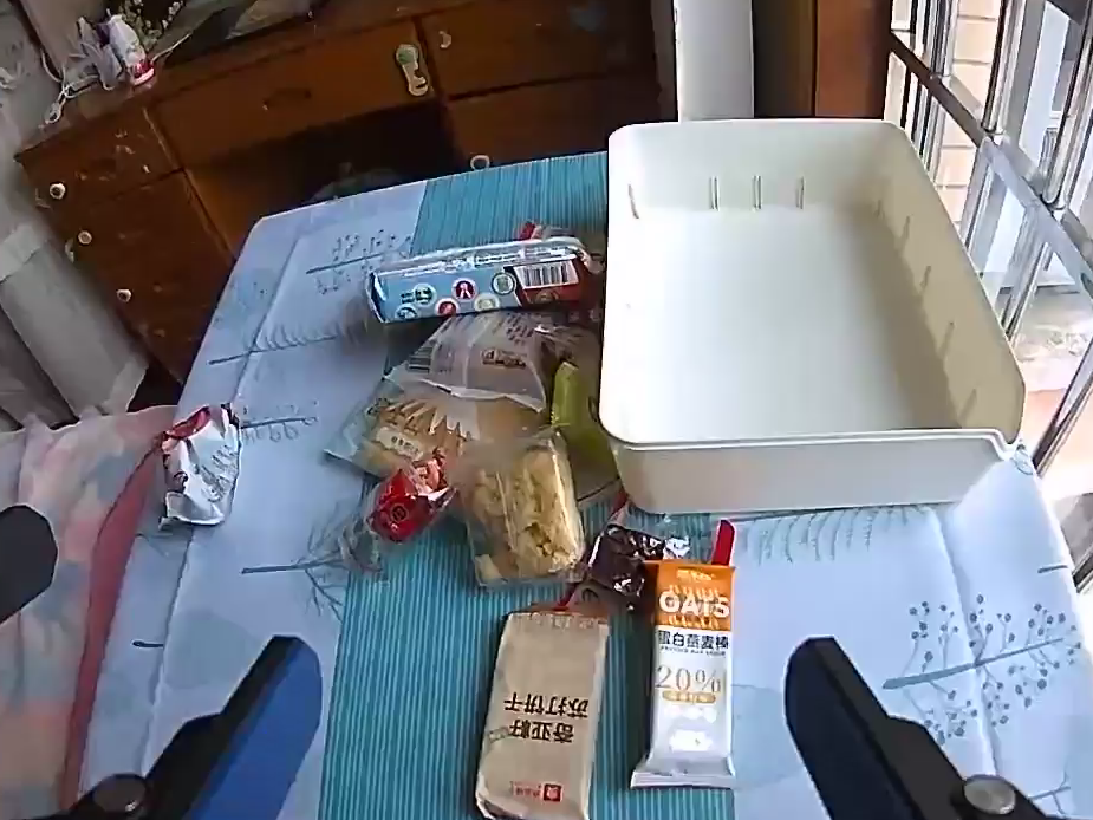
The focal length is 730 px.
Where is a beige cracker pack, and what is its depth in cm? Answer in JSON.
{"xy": [546, 720], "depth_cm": 35.9}
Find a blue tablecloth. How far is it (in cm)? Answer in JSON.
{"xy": [434, 761], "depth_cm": 36.7}
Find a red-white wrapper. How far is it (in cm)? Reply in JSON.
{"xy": [203, 466], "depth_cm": 45.8}
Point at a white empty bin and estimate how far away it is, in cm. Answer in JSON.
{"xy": [800, 300], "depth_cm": 51.3}
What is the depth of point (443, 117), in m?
1.06
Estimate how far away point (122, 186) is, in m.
1.10
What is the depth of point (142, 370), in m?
1.52
